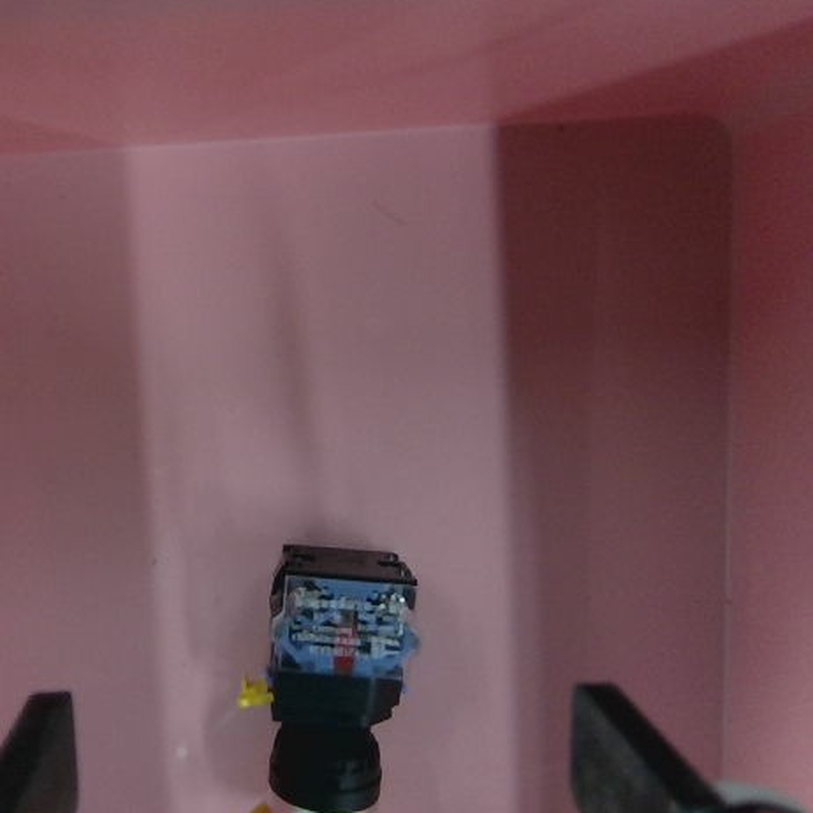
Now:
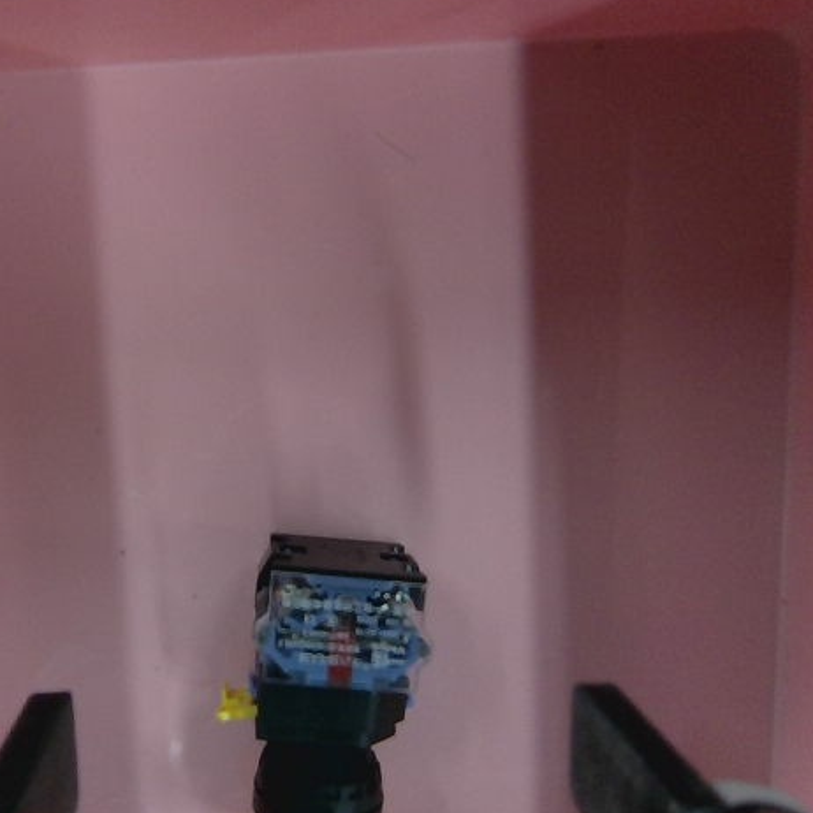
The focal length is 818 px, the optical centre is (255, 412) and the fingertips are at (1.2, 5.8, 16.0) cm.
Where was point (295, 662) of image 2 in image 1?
[306, 654]
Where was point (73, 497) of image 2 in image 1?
[111, 513]
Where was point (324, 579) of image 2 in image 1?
[330, 582]
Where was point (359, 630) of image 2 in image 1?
[360, 626]
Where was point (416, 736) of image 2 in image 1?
[409, 719]
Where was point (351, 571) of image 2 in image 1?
[353, 575]
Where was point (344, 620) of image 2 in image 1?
[347, 617]
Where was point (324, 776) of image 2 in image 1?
[331, 753]
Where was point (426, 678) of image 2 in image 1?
[418, 667]
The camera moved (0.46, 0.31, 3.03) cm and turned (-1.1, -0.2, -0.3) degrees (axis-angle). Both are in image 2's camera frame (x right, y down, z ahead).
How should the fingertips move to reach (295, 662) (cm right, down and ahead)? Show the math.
Match in image 1: (306, 654)
Lens distortion: small
Corrected for the turn = (306, 654) rotated by (1.1, 0.2, 0.3) degrees = (307, 637)
Disparity in y = 637 - 662 = -25 px
Pixels from centre = 637 - 412 = 225 px
Depth = (focal length * move down - pixels from centre * move ahead) / disparity = (818 * 0.31 - 225 * 3.03) / (-25) = (253.58 - 681.75) / (-25) = -428.17 / (-25) = 17.1 cm
Right of the camera = (x - centre x) * depth / focal length = (295 - 255) * 17.1 / 818 = 0.8 cm
Down from the camera = (y - centre y) * depth / focal length = (662 - 412) * 17.1 / 818 = 5.2 cm
Offset = (right, down, depth) - fingertips = (0.8, 5.2, 17.1) - (1.2, 5.8, 16.0) = (-0.4, -0.6, 1.1) cm
Between the fingers? maybe
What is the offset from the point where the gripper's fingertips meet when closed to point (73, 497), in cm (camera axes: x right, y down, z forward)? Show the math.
Match in image 1: (111, 513)
Lens distortion: small
Corrected for the turn = (111, 513) rotated by (1.1, 0.2, 0.3) degrees = (114, 496)
Disparity in x = 114 - 73 = 41 px
Pixels from centre = 114 - 255 = -141 px
Depth = (focal length * move right - pixels from centre * move ahead) / disparity = (818 * 0.46 - (-141) * 3.03) / 41 = (376.28 - (-427.23)) / 41 = 803.51 / 41 = 19.6 cm
Right of the camera = (x - centre x) * depth / focal length = (73 - 255) * 19.6 / 818 = -4.4 cm
Down from the camera = (y - centre y) * depth / focal length = (497 - 412) * 19.6 / 818 = 2.0 cm
Offset = (right, down, depth) - fingertips = (-4.4, 2.0, 19.6) - (1.2, 5.8, 16.0) = (-5.6, -3.8, 3.6) cm
Between the fingers? no
